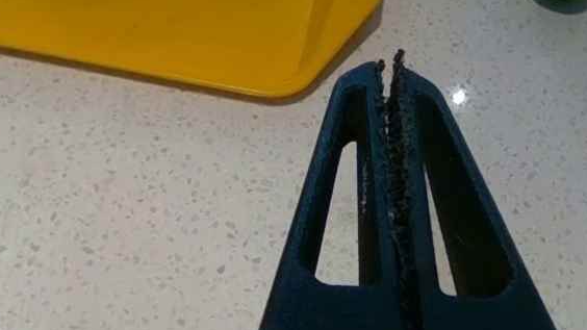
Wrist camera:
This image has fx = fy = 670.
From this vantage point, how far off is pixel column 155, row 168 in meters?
0.326 m.

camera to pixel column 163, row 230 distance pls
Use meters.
0.311 m.

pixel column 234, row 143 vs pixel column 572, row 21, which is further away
Pixel column 572, row 21.

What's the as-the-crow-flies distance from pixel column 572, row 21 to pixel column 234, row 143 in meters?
0.217 m.

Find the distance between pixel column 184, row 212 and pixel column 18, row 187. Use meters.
0.078 m.

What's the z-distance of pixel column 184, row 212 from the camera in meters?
0.315 m.

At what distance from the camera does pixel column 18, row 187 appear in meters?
0.317 m.

